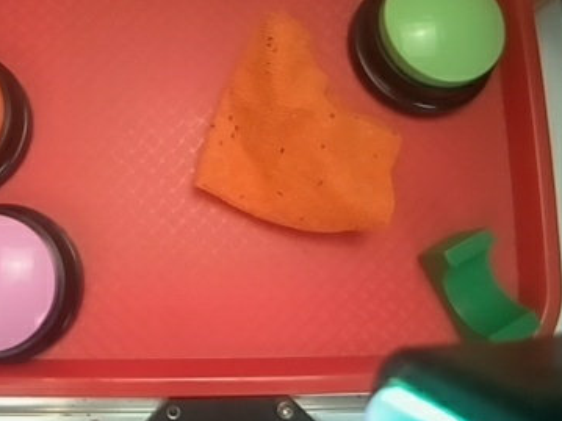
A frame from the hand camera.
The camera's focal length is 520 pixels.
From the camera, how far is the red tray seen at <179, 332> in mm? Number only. 281
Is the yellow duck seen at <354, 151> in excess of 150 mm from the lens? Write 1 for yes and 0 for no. Can't see any yellow duck
